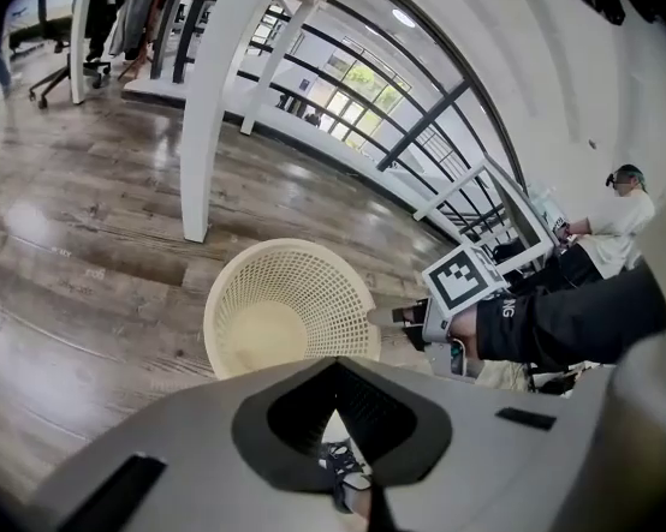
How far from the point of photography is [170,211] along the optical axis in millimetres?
424

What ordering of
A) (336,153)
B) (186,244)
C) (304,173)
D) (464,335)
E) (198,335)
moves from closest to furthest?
(464,335) < (198,335) < (186,244) < (304,173) < (336,153)

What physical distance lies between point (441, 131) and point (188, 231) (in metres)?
1.467

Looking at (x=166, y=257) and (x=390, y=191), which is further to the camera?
(x=390, y=191)

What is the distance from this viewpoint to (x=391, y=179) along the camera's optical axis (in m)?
1.327

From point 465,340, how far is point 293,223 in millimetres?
631

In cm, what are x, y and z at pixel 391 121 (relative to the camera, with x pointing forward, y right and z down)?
(91.7, 35.5, -89.2)

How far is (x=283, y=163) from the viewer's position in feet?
2.669

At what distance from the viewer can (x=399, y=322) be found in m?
0.243

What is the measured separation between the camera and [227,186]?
0.581m

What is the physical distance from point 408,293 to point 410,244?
418mm

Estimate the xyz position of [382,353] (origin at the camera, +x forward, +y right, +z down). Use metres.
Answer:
(0.615, 0.184, 0.325)

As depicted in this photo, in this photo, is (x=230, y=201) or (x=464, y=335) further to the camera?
(x=230, y=201)

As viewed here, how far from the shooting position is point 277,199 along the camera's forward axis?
0.681 m

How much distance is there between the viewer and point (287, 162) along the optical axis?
2.755ft

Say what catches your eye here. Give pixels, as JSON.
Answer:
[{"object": "white post", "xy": [216, 112]}, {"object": "seated person", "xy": [618, 213]}]

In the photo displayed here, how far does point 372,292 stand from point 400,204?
0.931 m

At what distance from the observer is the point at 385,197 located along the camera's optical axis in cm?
126.9
